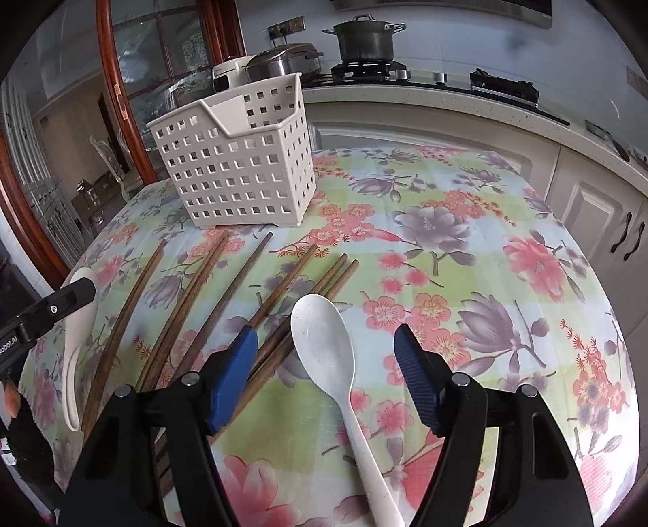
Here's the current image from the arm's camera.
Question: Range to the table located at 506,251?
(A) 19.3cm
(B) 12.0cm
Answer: A

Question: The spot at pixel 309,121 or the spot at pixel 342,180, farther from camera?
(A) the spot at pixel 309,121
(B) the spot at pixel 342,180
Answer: A

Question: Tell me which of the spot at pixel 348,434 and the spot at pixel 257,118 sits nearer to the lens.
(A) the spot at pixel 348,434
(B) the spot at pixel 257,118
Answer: A

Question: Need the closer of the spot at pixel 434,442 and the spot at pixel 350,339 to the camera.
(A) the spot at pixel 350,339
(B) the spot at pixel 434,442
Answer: B

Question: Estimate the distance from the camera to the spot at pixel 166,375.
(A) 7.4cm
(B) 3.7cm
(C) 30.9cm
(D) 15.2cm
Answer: D

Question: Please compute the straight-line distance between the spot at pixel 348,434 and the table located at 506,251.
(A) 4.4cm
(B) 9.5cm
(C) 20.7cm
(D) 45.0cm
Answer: C

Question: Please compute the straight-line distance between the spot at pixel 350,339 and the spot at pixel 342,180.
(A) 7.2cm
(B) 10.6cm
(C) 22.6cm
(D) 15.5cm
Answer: C

